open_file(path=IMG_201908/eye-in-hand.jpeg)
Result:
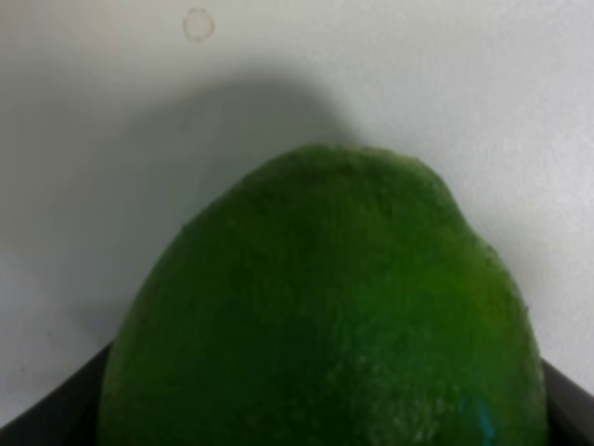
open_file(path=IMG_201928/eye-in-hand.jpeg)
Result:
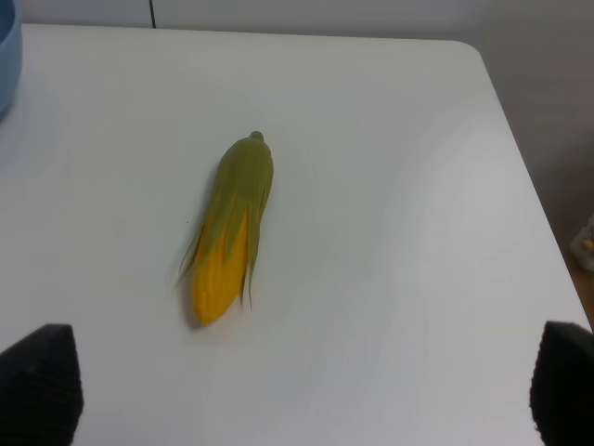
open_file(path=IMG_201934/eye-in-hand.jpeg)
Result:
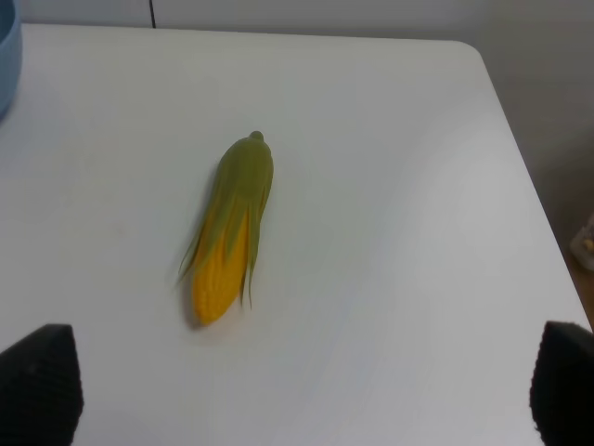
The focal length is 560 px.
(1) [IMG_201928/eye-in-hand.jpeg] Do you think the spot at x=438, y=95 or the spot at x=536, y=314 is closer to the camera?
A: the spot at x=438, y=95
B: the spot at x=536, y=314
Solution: B
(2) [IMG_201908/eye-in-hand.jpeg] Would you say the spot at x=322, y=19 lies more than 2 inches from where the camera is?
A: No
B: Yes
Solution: B
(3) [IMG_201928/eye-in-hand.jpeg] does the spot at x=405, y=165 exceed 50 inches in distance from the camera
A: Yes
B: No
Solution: B
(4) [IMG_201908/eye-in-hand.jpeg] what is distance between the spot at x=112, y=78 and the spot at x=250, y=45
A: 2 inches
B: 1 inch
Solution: B
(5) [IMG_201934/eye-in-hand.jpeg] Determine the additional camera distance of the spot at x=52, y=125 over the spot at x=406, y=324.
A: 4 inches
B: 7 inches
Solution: A
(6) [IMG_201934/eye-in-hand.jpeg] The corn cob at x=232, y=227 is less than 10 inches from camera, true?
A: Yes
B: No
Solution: B
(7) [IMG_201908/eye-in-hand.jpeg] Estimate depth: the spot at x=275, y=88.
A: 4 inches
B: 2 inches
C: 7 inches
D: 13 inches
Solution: A
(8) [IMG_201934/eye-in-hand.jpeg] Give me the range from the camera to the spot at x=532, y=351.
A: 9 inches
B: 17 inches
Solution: B
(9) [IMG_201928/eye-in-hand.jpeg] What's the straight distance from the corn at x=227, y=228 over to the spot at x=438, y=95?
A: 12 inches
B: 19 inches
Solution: A
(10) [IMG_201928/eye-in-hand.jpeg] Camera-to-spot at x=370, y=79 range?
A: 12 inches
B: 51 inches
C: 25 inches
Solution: C
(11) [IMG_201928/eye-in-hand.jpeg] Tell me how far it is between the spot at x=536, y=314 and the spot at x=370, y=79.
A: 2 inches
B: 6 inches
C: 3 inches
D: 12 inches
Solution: D
